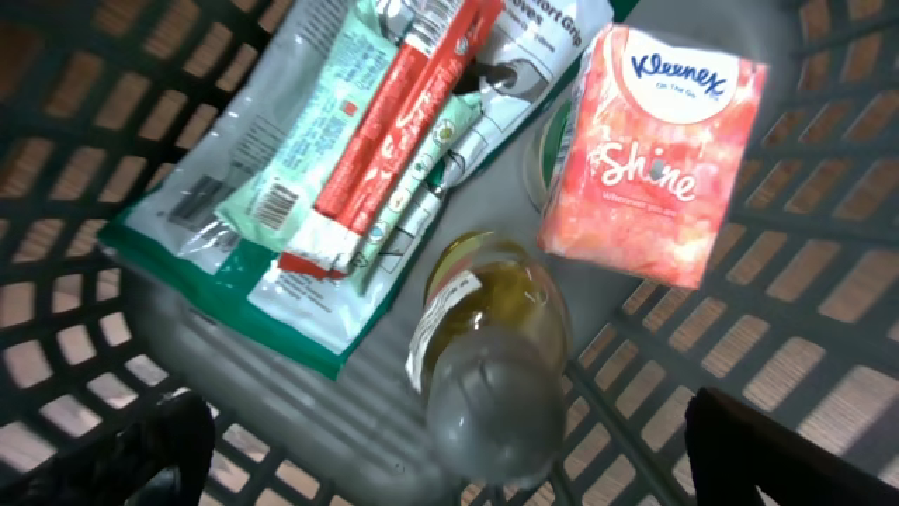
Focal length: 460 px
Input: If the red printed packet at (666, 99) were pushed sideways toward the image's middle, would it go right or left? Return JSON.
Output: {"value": "left"}
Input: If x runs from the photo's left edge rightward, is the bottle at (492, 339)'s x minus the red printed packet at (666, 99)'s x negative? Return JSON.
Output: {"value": "yes"}
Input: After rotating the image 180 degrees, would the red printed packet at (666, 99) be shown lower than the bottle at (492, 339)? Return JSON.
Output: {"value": "yes"}
